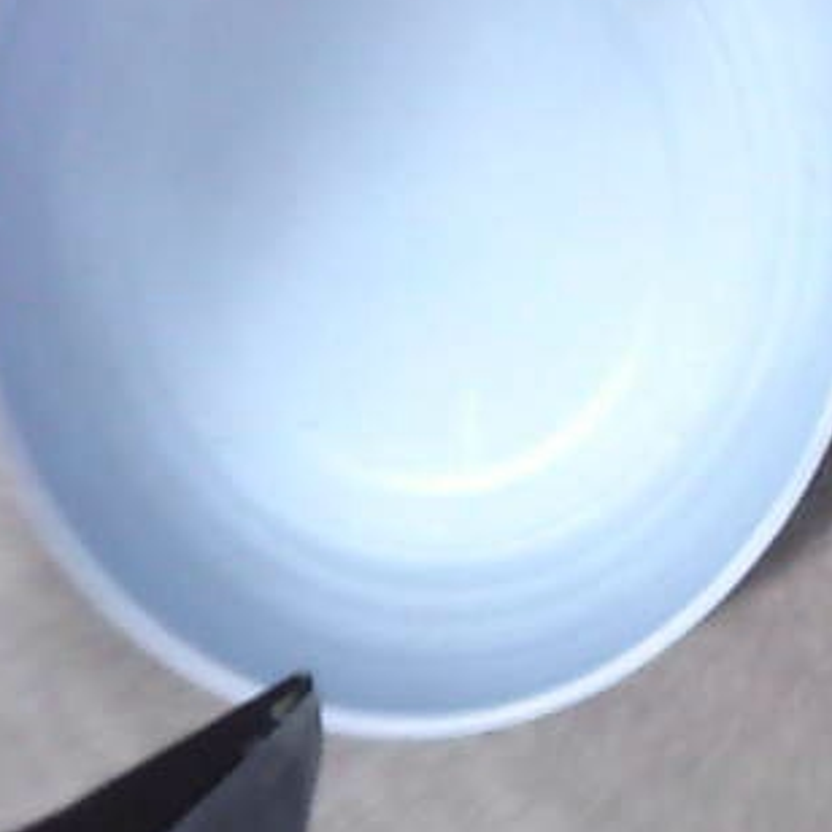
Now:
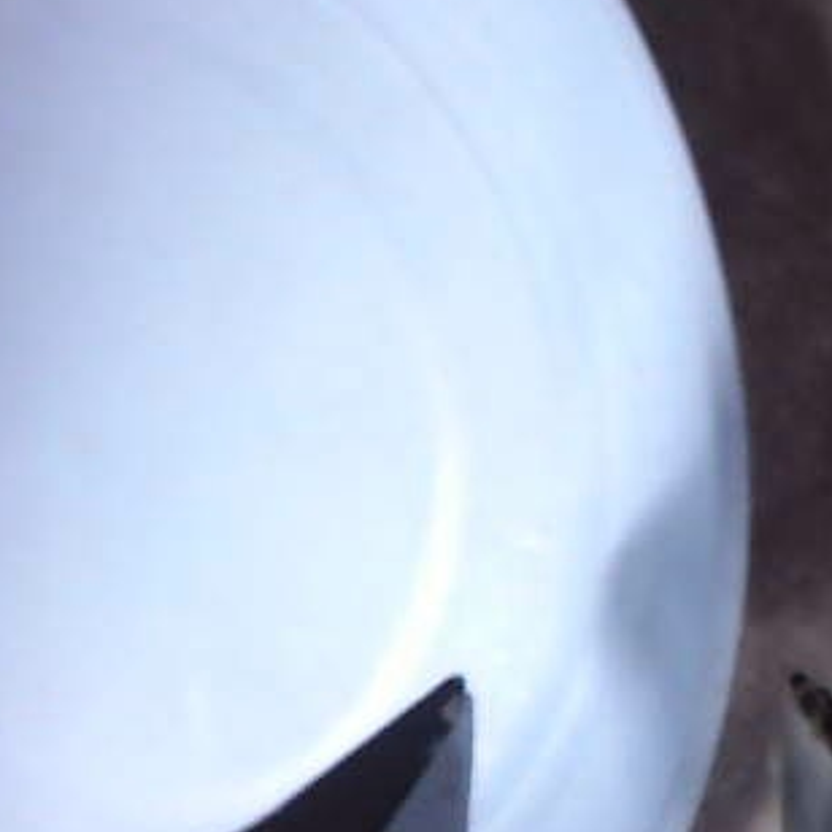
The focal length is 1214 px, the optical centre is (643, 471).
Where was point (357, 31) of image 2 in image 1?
out of view
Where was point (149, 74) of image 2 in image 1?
out of view
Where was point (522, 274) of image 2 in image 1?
[739, 110]
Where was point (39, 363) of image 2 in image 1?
[388, 160]
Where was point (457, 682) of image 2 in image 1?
on the gripper
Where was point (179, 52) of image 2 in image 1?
out of view
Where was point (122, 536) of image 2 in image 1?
[431, 284]
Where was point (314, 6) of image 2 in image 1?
out of view
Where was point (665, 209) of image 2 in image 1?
out of view
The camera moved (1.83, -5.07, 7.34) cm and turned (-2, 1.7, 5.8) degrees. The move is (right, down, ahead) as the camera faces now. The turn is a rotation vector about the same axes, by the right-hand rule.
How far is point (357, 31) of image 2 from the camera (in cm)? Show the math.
Same point in image 1: out of view, so can't triangulate
Depth ≈ 14.5 cm
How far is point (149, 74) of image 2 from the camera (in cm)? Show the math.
Same point in image 1: out of view, so can't triangulate
Depth ≈ 15.6 cm
